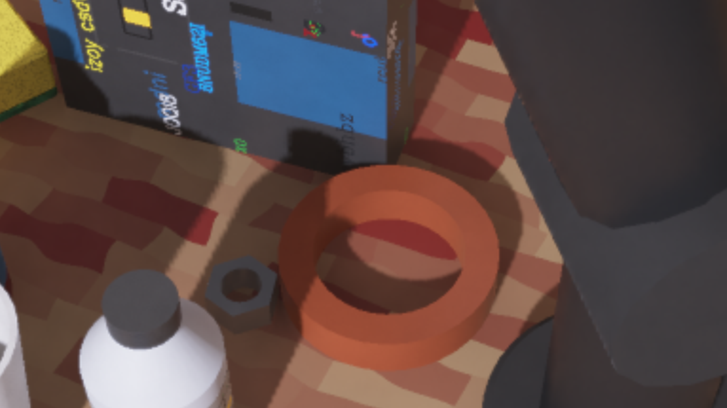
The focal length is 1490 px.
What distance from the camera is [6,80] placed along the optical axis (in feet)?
2.648

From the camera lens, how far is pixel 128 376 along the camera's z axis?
0.607m

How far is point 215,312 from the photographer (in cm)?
73.9

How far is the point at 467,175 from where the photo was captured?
0.801 m

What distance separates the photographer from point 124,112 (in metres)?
0.819

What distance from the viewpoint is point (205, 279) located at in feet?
2.499

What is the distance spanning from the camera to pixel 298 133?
783 millimetres

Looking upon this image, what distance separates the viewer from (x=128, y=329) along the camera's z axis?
1.936 ft

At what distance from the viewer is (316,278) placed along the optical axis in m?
0.732
